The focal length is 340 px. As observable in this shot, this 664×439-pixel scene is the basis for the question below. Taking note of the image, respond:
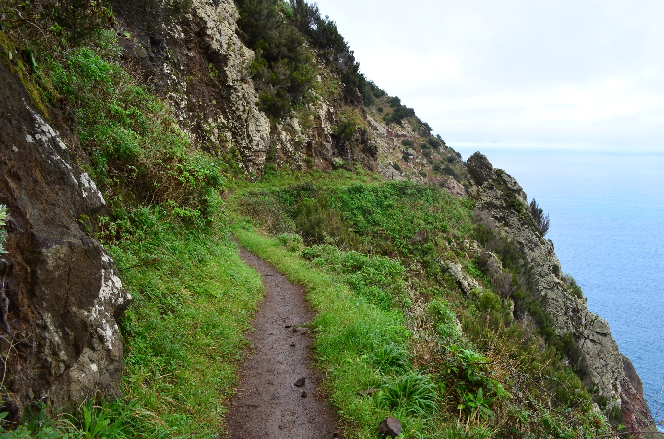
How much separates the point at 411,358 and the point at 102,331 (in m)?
3.45

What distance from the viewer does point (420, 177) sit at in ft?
133

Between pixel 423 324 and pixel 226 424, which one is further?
pixel 423 324

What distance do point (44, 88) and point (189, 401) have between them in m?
4.10

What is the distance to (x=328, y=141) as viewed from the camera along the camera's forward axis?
26406 mm

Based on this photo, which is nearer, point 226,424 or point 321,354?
point 226,424

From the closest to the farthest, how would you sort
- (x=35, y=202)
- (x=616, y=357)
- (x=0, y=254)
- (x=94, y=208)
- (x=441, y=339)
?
(x=0, y=254)
(x=35, y=202)
(x=94, y=208)
(x=441, y=339)
(x=616, y=357)

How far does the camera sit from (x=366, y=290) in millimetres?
7352

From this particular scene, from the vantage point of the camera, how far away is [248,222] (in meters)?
13.9

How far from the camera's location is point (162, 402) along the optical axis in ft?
10.6

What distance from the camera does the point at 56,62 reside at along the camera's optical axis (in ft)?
15.6

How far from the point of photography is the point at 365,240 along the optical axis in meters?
14.6

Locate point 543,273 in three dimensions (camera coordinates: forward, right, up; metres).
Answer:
(17.91, 11.07, -2.84)

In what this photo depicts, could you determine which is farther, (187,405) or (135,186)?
(135,186)

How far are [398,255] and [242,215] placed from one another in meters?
6.90

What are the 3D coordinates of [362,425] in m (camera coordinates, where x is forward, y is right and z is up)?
(3.46, 0.31, -2.08)

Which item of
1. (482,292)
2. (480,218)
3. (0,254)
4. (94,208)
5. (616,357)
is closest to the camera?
(0,254)

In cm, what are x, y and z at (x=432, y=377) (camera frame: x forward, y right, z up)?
(404, 119, -186)

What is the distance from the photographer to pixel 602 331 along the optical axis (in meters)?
16.4

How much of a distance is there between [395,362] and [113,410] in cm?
306

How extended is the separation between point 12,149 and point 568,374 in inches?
600

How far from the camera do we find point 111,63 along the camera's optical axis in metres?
6.24

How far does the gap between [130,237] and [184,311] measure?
4.37 ft
